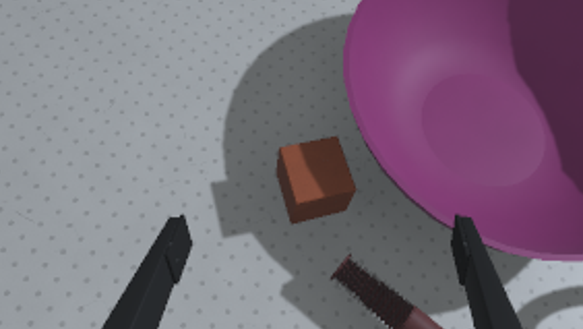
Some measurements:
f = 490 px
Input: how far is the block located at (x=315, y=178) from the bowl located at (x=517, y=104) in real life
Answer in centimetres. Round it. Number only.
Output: 15
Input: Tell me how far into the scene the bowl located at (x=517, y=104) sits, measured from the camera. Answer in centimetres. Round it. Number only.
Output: 29
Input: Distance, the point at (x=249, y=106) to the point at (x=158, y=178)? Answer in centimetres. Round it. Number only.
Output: 6
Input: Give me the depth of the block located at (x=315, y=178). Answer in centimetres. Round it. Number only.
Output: 23
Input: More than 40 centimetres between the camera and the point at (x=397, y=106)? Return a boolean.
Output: false
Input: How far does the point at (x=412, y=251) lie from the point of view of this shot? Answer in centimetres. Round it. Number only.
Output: 25
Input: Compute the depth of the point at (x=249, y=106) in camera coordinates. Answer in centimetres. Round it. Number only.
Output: 28
